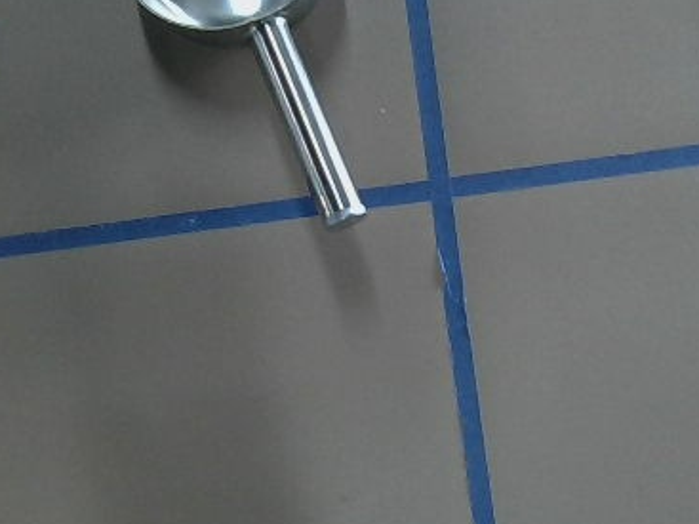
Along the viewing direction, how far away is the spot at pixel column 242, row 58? 420 millimeters
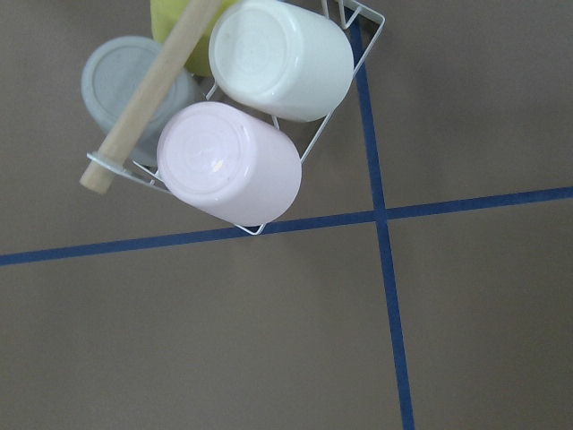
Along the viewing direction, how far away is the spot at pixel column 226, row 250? 380 millimeters
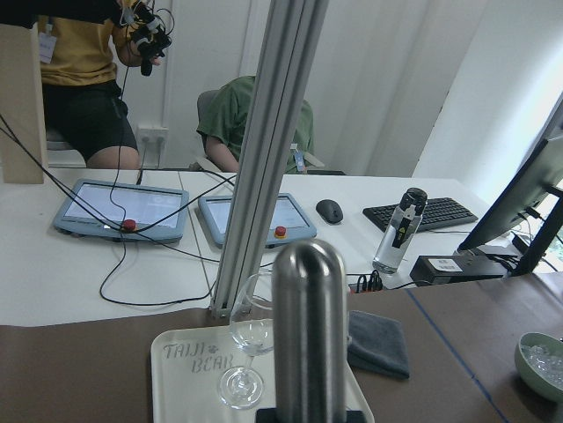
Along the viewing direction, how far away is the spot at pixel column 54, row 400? 559 millimeters
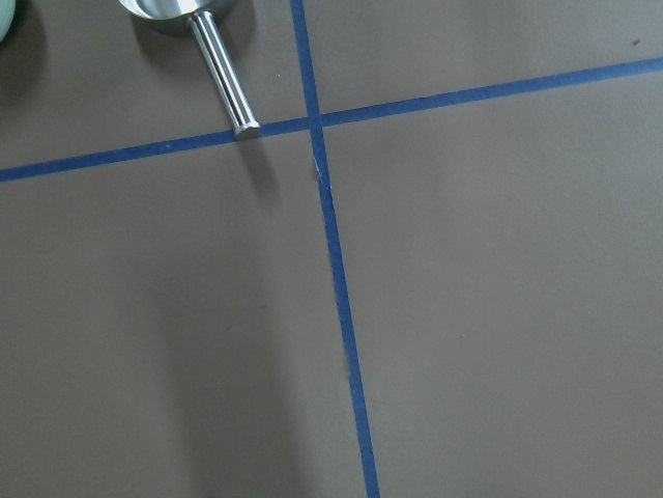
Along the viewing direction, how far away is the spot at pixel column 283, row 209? 378 millimeters
